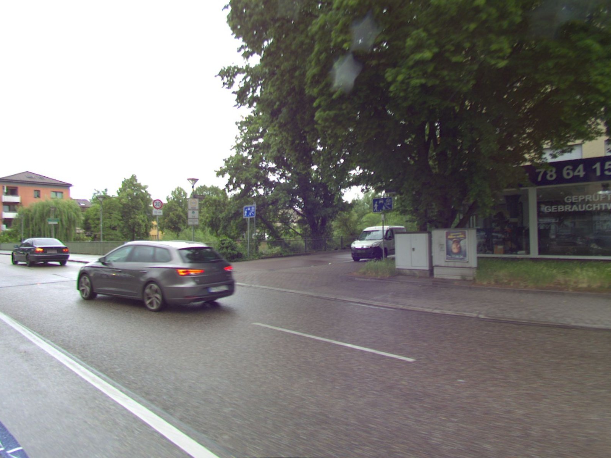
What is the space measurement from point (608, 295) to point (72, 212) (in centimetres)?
6619

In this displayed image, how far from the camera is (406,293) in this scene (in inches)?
394

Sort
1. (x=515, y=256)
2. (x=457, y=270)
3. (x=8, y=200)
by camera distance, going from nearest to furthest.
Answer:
1. (x=457, y=270)
2. (x=515, y=256)
3. (x=8, y=200)

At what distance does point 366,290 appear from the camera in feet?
34.9

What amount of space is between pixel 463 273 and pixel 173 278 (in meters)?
8.16

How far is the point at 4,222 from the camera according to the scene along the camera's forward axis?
6373cm

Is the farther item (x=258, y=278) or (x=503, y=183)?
(x=503, y=183)

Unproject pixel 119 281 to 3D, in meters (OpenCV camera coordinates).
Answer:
(-4.05, 1.12, 8.08)

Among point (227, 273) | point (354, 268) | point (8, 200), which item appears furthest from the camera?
point (8, 200)

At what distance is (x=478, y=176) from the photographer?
10234mm

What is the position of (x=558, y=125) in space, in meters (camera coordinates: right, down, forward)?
(7.48, -2.98, 11.71)

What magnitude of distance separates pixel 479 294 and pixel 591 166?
31.7ft

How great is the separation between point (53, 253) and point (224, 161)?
12531 millimetres

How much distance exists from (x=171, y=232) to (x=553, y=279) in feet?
247

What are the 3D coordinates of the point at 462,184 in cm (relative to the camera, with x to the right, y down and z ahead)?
(480, -134, 1196)

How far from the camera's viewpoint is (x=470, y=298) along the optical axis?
9.28 m

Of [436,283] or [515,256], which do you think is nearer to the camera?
[436,283]

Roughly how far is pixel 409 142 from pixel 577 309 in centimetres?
637

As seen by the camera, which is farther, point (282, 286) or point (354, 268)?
point (354, 268)

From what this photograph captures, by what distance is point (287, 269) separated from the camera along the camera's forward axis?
16.7 meters

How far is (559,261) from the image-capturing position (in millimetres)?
13873

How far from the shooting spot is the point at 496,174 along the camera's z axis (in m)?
11.2

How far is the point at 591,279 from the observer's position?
32.0 feet
